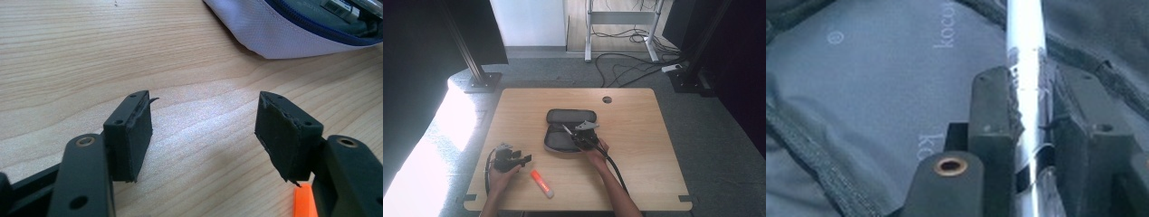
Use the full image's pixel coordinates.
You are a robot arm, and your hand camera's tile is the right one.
Operator: Can you see whether the point at (836, 208) or the point at (1029, 182) is farther from the camera?
Robot: point at (836, 208)
Operator: does the white pen near (1025, 29) exceed 250 mm in distance from the camera
Robot: No.
Operator: How distant is the point at (836, 208) from the point at (969, 182)? Use mm.
Robot: 76
Operator: How far away does the open grey pencil case near (834, 68) sit from the point where this was shot? Use mm.
Robot: 165
Operator: Which is the closer of the two, the point at (970, 15) or the point at (1002, 169)?
Robot: point at (1002, 169)
Operator: How far back from the lens is the point at (898, 116)? Use mm.
Robot: 154
